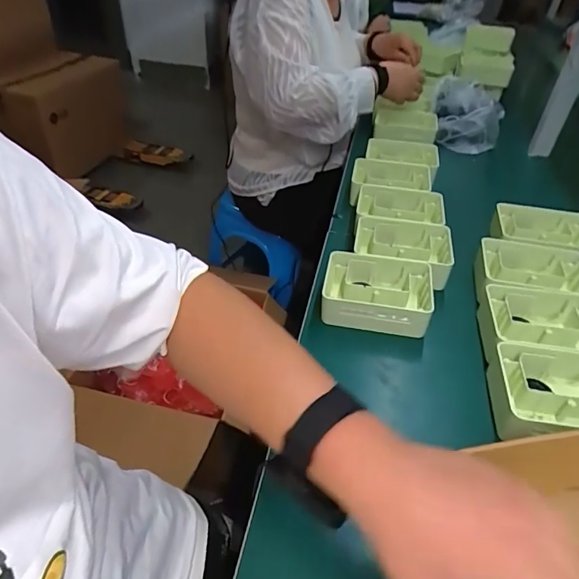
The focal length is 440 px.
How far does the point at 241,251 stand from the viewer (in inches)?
55.50

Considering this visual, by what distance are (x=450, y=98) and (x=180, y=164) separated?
1668mm

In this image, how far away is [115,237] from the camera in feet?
1.10

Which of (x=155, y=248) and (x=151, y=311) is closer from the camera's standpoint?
(x=151, y=311)

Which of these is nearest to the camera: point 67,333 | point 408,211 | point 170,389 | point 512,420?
point 67,333

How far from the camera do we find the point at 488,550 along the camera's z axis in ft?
0.81

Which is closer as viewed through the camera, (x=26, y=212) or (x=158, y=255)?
(x=26, y=212)

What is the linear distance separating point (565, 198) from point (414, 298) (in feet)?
2.38

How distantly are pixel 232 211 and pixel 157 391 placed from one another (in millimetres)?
581

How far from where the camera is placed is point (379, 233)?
715mm

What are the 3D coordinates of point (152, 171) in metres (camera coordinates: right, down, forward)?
(-0.755, -0.651, 2.426)

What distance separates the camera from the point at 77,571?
13.14 inches

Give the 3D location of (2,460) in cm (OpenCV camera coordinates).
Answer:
(-17.9, 10.7, 27.4)

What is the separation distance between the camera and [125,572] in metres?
0.40

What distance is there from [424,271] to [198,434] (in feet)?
1.88

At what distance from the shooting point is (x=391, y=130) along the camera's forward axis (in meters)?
0.99

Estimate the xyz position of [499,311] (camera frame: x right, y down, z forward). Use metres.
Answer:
(0.276, 0.029, 0.579)

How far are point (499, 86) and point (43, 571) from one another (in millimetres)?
1433

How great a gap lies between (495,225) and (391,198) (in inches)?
6.97

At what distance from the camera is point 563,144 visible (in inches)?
38.27

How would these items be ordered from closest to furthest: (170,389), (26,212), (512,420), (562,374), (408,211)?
1. (26,212)
2. (512,420)
3. (562,374)
4. (408,211)
5. (170,389)

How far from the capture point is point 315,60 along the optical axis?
97.9 cm

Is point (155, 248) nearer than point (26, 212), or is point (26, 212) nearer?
point (26, 212)
